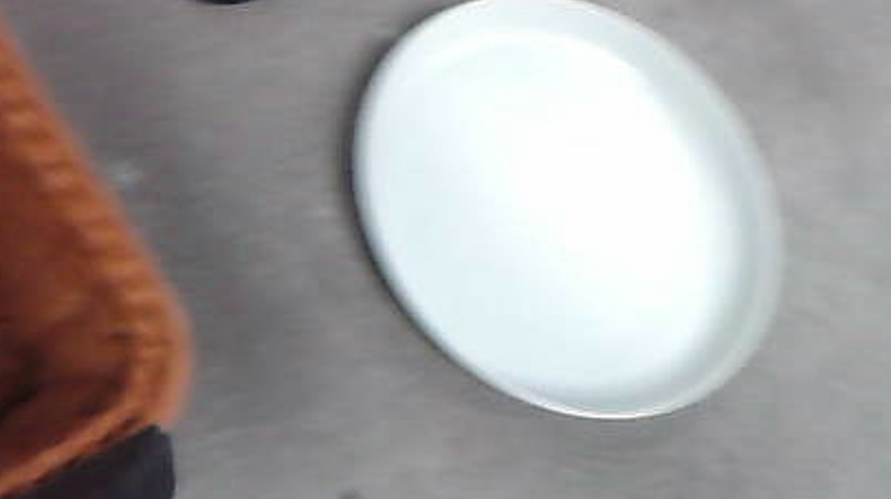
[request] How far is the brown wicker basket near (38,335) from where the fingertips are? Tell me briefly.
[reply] Something like 239 millimetres.
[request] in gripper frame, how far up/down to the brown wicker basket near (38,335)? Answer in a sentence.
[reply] Move the gripper 71 millimetres down.
